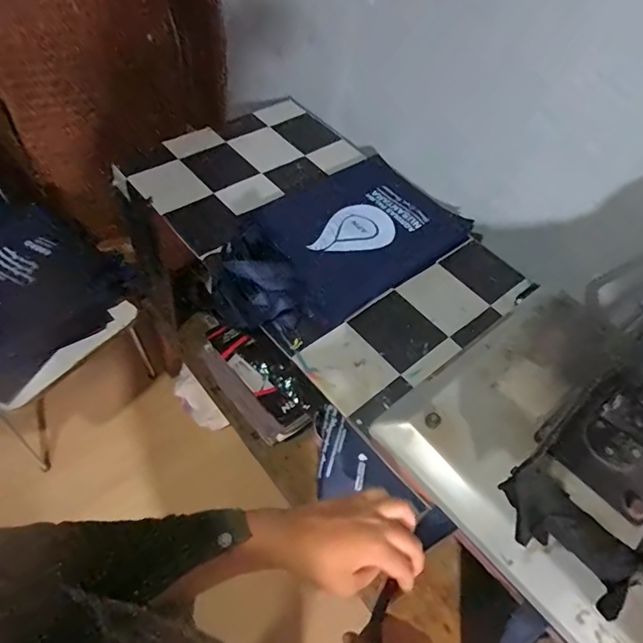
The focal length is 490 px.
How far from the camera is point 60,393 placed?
157.1cm

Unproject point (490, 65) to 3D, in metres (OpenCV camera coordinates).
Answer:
(0.365, -0.555, 1.053)

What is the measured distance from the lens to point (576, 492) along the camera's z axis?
1.682 ft

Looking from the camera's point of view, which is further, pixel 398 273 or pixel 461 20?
pixel 461 20

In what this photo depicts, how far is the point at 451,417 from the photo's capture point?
55.2cm

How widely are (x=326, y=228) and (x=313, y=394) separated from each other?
0.393 m

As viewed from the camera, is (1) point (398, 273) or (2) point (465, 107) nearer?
(1) point (398, 273)

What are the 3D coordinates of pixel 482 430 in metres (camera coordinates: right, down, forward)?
(0.182, 0.124, 0.552)

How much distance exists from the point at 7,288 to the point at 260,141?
740 mm

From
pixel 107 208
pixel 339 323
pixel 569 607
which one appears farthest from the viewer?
pixel 107 208

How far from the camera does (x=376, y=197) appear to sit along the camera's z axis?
1065 mm

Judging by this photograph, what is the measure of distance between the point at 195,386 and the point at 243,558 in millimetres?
1146

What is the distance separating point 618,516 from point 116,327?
1115 millimetres

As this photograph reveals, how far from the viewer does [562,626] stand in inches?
17.70

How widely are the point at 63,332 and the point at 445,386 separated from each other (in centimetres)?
115.1

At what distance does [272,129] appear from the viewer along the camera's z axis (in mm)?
1191

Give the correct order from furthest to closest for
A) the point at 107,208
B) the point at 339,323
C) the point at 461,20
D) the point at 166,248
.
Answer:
the point at 166,248, the point at 107,208, the point at 461,20, the point at 339,323

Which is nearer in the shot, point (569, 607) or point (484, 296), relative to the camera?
point (569, 607)

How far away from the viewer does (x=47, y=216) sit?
1.193m

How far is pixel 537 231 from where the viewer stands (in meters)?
1.016

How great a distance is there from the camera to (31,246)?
1.219 metres

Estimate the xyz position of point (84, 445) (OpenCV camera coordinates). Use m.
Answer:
(-0.751, 0.393, 1.543)

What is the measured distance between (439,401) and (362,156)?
0.769 meters
